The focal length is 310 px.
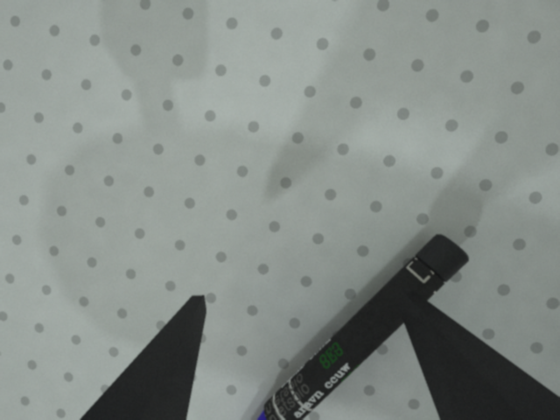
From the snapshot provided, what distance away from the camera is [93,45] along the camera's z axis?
14.1 centimetres

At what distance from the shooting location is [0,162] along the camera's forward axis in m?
0.15

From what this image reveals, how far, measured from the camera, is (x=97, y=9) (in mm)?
140

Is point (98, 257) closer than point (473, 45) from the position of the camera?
No

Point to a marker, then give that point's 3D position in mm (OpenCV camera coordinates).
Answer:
(364, 331), at (34, 49, 124)

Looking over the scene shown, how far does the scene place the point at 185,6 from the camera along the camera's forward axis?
13.6 centimetres

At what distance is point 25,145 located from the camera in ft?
0.49

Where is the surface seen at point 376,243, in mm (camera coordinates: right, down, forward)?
(43, 15, 135)

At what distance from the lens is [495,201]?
12.9 cm

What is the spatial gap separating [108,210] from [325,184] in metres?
0.10

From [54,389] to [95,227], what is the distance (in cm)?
8.8

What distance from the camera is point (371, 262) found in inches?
5.36

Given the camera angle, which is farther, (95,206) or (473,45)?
(95,206)

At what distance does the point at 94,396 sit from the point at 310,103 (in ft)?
0.58

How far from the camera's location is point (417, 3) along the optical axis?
0.415ft

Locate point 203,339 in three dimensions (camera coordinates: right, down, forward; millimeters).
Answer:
(-36, 62, 147)

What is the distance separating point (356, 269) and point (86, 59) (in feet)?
0.51
